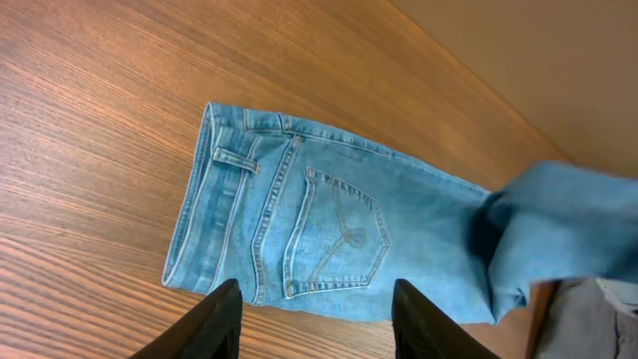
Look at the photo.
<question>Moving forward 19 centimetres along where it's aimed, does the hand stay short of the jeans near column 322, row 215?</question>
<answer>Yes.</answer>
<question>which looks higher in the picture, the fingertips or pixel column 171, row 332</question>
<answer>The fingertips.</answer>
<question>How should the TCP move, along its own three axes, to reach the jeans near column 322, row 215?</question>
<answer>Right 0.3 centimetres, down 13.0 centimetres and forward 24.8 centimetres.</answer>
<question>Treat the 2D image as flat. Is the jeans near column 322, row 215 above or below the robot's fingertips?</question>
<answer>Above.</answer>
